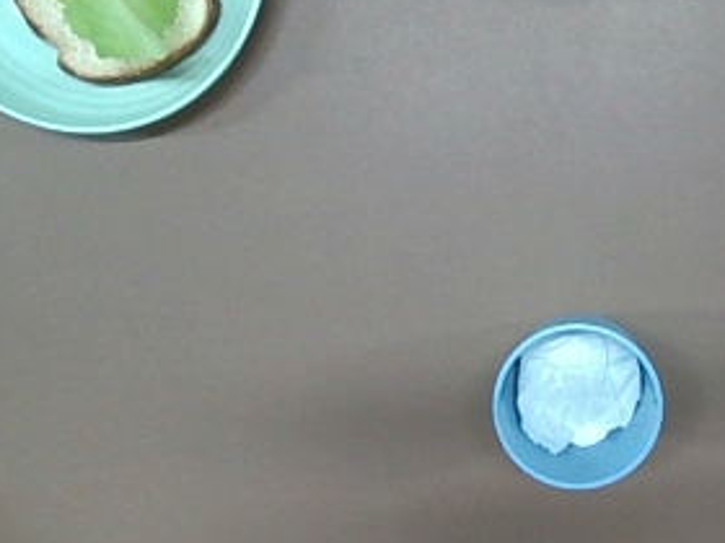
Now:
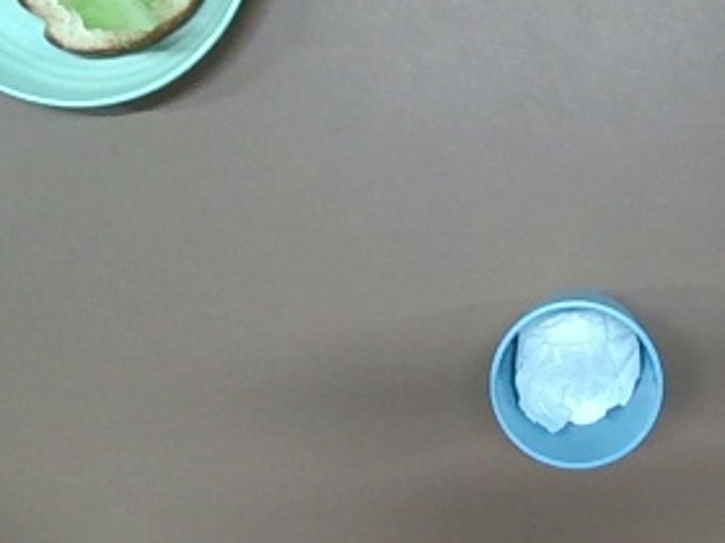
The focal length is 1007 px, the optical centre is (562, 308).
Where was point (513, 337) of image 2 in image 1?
[516, 359]
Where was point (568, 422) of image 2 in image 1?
[569, 443]
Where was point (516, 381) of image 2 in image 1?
[518, 403]
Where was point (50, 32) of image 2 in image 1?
[63, 60]
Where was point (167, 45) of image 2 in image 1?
[177, 73]
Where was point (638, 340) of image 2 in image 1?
[638, 362]
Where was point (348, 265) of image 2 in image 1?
[353, 288]
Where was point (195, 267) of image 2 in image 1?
[202, 290]
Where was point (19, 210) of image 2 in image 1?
[30, 234]
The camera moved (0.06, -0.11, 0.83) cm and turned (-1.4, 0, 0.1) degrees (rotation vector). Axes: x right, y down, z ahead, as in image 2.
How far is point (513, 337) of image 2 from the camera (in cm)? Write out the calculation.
In image 1: (516, 359)
Lens distortion: small
Without the rotation = (516, 359) rotated by (1.4, 0, -0.1) degrees = (516, 334)
Shift in x = 516 − 513 = 3 px, too small to triangulate
Depth ≈ 53.2 cm
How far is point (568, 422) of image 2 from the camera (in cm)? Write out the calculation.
In image 1: (569, 443)
Lens distortion: small
Without the rotation = (569, 443) rotated by (1.4, 0, -0.1) degrees = (569, 418)
Shift in y = 418 − 422 = -4 px, too small to triangulate
Depth ≈ 54.2 cm
